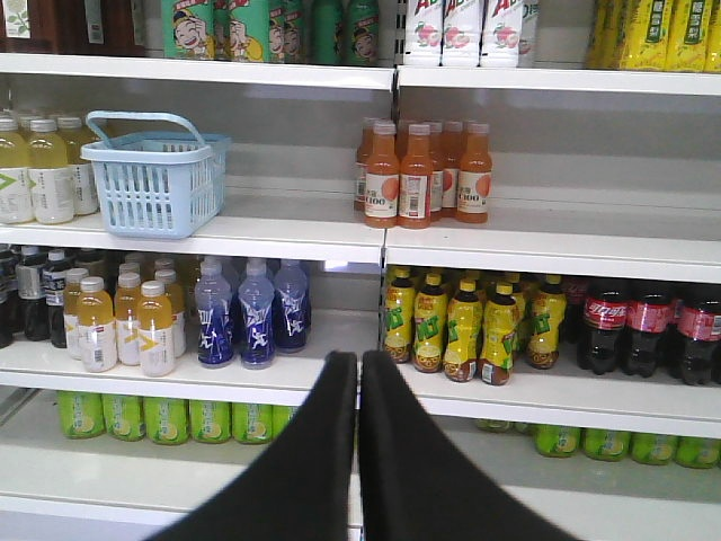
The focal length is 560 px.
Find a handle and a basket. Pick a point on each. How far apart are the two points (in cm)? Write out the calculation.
Handle: at (114, 115), depth: about 90.5 cm
Basket: at (159, 179), depth: about 91.8 cm
Offset across the image: about 12.2 cm
Depth offset = 91.8 - 90.5 = 1.3 cm
Straight-line distance = sqrt(offset across the image^2 + depth offset^2) = sqrt(12.2^2 + 1.3^2) = 12.3 cm
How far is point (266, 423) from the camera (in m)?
1.287
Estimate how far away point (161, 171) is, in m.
0.915
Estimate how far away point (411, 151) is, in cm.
104.7
